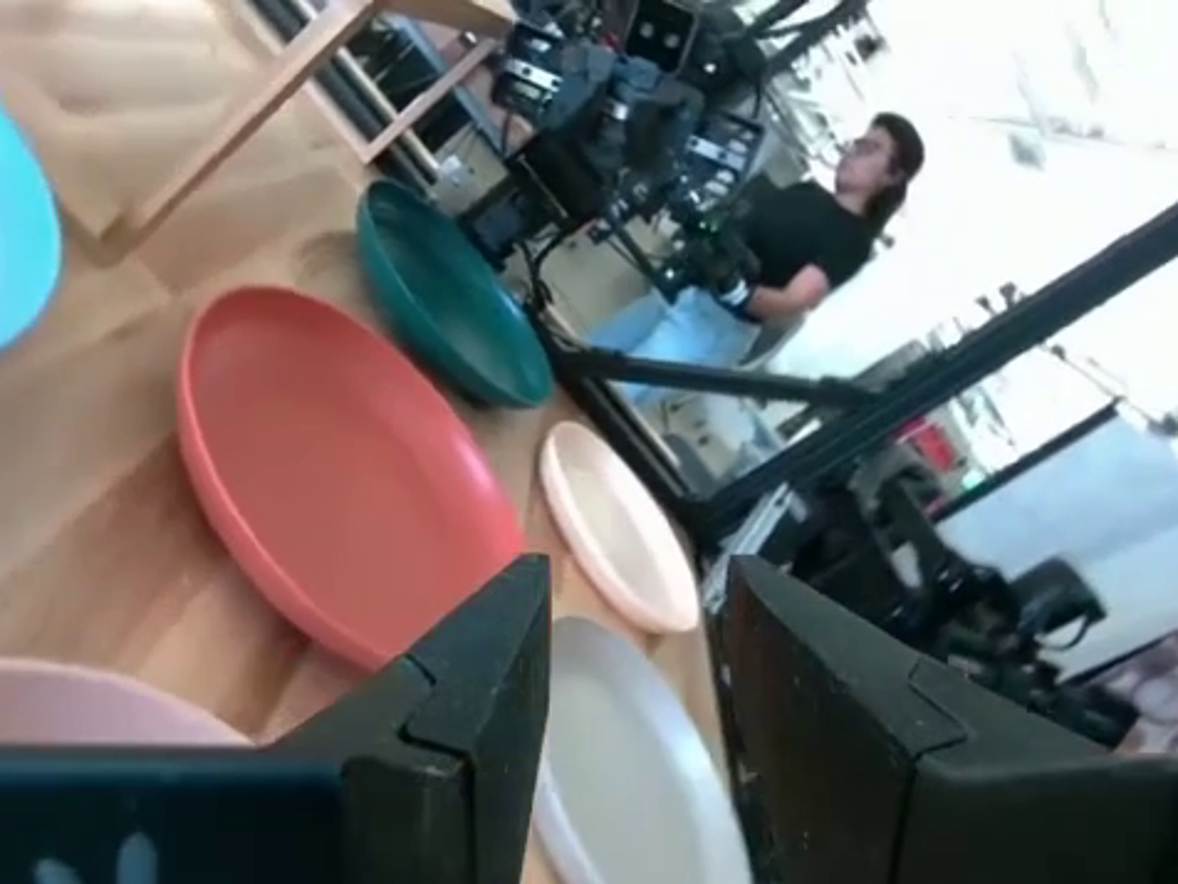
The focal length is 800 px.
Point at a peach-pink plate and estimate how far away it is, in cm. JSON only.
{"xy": [624, 543], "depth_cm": 65.6}
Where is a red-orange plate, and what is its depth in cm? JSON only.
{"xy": [360, 511], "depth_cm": 37.1}
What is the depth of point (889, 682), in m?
0.070
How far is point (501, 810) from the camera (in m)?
0.069
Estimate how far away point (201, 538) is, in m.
0.283
